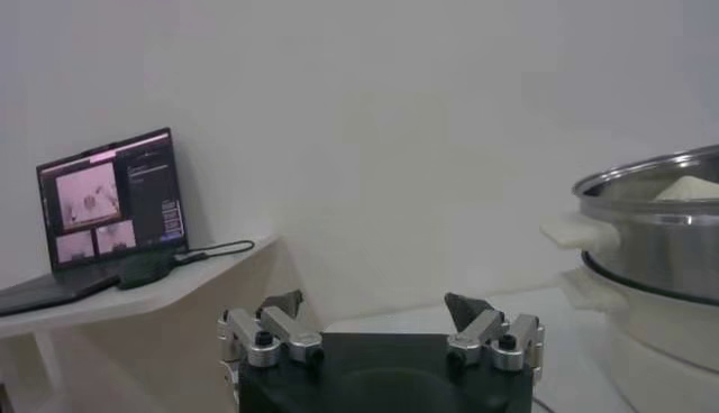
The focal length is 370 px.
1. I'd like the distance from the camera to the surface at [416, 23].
Approximately 669 mm.
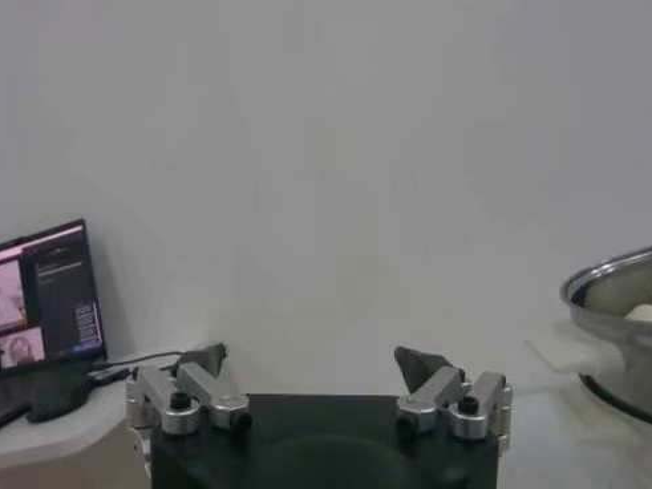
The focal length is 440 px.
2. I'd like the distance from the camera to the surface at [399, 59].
Approximately 696 mm.
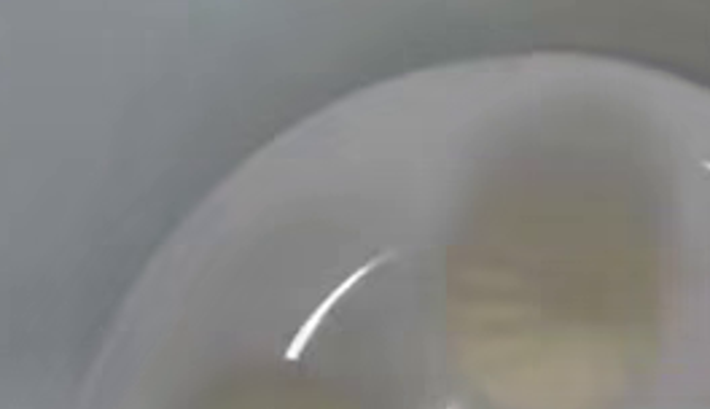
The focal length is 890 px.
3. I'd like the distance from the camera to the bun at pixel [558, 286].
Approximately 307 mm.
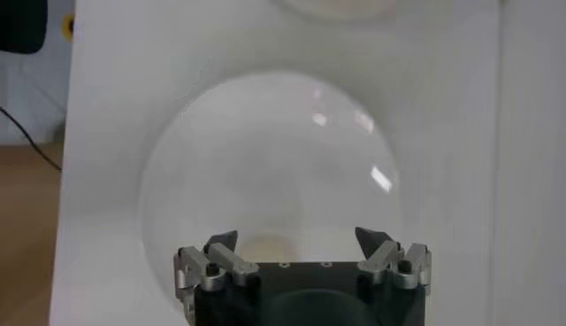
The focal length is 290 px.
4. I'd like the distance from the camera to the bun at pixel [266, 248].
Approximately 351 mm.
